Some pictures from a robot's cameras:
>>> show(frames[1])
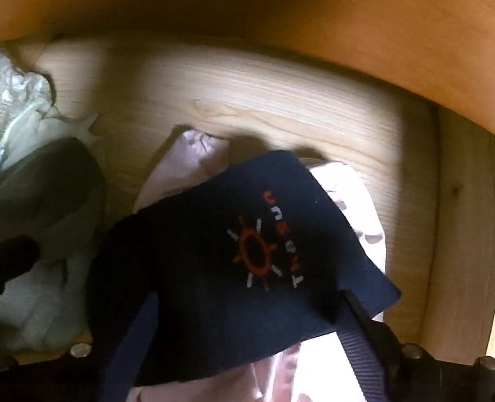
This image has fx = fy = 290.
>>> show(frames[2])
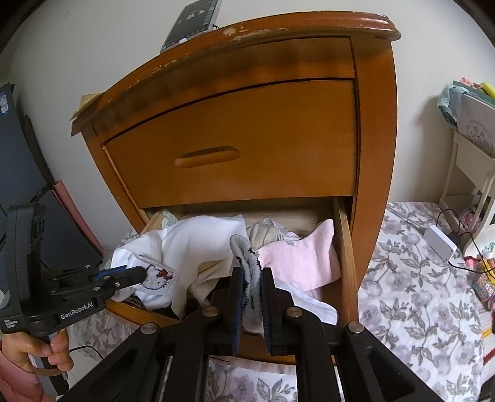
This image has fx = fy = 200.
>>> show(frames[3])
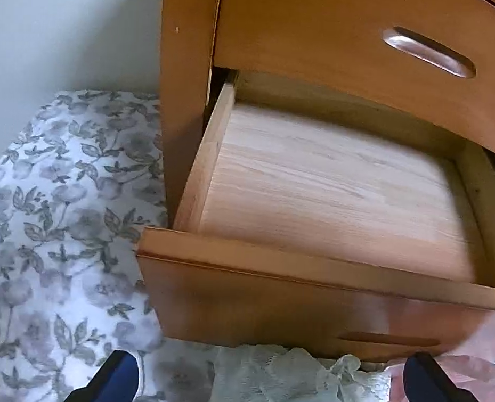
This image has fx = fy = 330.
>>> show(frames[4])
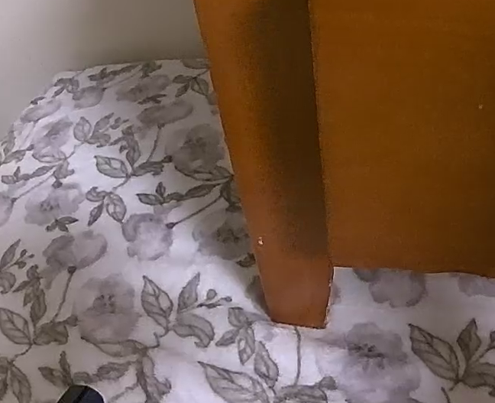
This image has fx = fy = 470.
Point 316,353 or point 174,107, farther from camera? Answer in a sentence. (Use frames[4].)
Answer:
Point 174,107 lies farther out.
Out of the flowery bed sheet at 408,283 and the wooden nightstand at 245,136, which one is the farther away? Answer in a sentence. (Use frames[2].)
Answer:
The flowery bed sheet is more distant.
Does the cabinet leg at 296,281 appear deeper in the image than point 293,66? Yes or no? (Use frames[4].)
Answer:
yes
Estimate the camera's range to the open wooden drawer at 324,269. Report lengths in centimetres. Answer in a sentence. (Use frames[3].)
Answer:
I'd estimate 16.9 cm.
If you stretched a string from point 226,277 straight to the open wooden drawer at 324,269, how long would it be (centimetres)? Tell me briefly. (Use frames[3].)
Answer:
Just about 5.2 cm.
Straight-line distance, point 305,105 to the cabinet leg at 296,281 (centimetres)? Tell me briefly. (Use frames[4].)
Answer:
Just about 13.4 cm.
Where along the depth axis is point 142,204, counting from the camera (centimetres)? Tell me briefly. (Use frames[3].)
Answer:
Roughly 51.1 cm from the viewpoint.
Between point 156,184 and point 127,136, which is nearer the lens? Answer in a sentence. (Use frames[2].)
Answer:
The nearer one is point 127,136.
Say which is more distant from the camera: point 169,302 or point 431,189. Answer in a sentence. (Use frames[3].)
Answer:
The more distant is point 431,189.
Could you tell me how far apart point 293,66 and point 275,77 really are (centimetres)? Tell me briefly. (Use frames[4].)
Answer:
1.0 cm or so.
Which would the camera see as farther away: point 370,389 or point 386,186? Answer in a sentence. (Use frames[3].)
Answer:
That would be point 386,186.
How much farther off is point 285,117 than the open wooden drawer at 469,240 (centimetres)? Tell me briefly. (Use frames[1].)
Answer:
5.0 cm behind.
